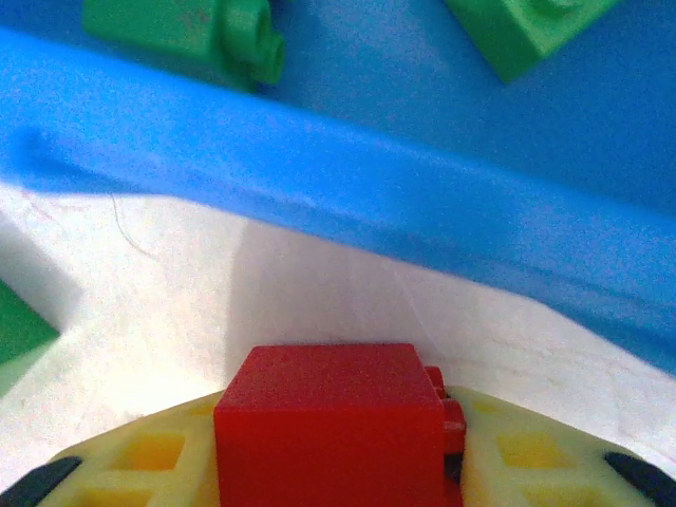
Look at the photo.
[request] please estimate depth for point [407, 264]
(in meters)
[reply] The camera is 0.097 m from point [407, 264].
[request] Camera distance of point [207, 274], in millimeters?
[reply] Close to 101 mm.
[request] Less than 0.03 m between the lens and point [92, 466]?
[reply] No
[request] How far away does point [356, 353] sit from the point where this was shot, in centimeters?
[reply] Its depth is about 9.5 cm.
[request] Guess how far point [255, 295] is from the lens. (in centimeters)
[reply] Roughly 10.1 cm.
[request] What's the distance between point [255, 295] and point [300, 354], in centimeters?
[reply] 1.8 cm
